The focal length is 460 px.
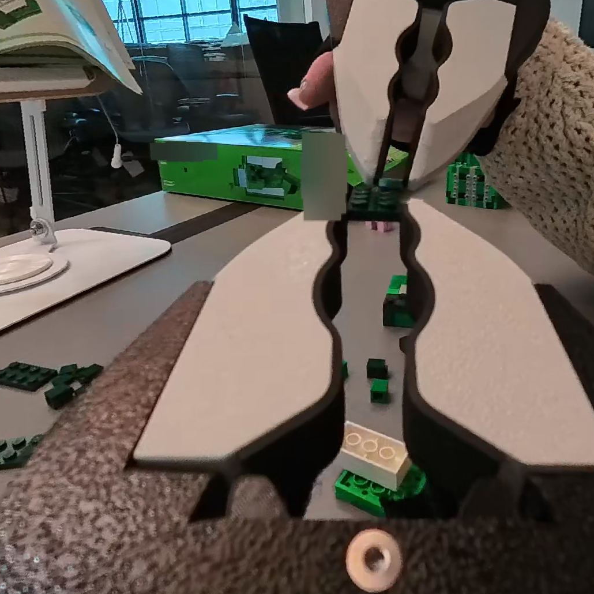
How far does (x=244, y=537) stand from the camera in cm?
5.7

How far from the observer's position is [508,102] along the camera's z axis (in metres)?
0.18

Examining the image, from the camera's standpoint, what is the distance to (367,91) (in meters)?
0.15

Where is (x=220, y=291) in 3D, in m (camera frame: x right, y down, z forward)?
(-0.014, -0.002, 0.096)

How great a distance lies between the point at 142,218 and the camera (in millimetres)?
590

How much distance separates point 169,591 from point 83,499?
0.02 m

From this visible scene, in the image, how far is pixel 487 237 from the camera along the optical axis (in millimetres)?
440

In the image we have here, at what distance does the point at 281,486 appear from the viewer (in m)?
0.08

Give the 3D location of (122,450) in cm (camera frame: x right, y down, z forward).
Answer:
(-2.3, 2.0, 7.2)

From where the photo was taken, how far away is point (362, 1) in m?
0.17

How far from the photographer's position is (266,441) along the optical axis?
70 mm

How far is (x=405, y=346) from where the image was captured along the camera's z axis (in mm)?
284

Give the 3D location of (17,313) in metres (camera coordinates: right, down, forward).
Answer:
(-0.195, 0.006, 0.374)
